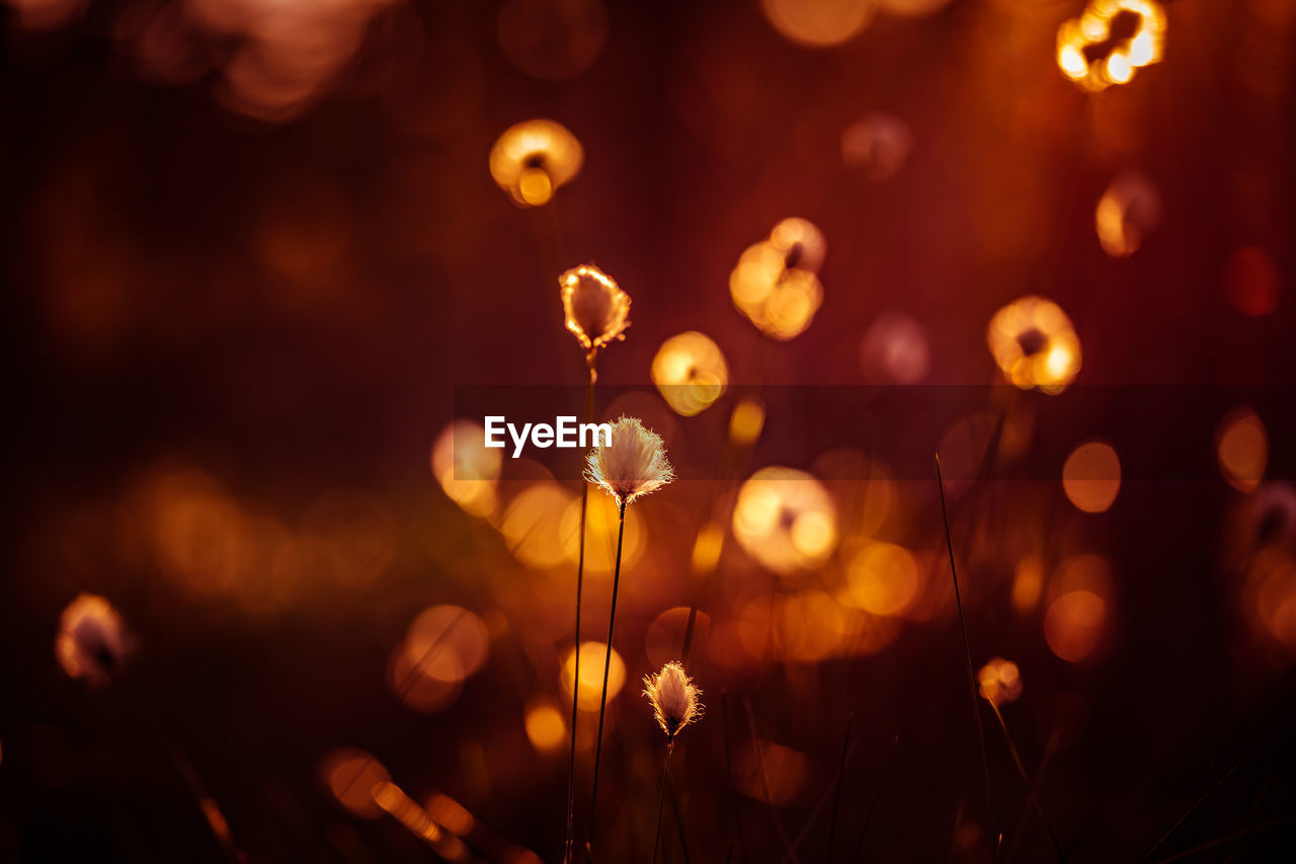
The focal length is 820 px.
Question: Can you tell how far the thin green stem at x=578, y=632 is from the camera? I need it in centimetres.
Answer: 26.7

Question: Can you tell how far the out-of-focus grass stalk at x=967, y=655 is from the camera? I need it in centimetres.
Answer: 28.6

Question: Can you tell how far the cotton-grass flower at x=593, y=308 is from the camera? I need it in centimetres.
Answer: 31.7

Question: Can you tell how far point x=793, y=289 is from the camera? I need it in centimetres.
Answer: 47.3

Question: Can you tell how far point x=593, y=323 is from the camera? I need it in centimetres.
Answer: 32.0

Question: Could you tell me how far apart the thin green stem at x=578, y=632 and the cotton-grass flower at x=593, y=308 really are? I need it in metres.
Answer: 0.123

